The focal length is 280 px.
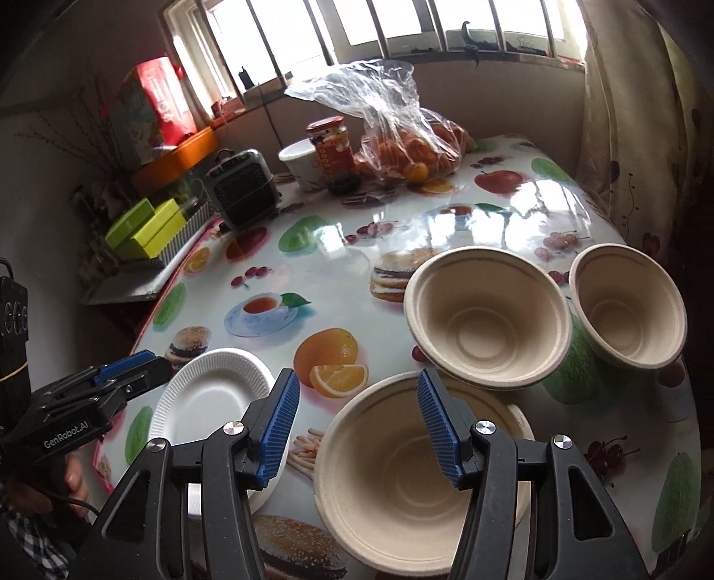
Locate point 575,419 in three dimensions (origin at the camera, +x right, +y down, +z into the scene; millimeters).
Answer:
(168, 88, 145)

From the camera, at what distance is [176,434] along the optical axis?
0.752 feet

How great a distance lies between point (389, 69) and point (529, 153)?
305 millimetres

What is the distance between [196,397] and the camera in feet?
0.83

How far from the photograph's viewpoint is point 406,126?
391 mm

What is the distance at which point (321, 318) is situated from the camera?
0.28 m

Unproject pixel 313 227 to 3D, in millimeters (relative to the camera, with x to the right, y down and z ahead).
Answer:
(-65, -115, 406)

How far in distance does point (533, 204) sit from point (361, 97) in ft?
1.11

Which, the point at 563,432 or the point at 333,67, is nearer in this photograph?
the point at 563,432

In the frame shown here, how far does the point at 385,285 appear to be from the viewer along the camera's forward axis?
289 millimetres

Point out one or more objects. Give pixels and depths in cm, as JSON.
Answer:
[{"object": "plates", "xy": [209, 402], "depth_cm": 24.5}, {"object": "large beige bowl", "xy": [401, 468], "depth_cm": 16.9}]

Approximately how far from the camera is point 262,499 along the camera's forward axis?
17.5cm

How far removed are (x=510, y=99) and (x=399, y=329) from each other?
2.029ft

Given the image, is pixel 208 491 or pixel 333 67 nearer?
pixel 208 491

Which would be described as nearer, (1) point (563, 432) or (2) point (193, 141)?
(1) point (563, 432)

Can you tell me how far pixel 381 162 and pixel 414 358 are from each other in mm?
348

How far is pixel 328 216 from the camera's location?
419mm

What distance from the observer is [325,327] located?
0.28m
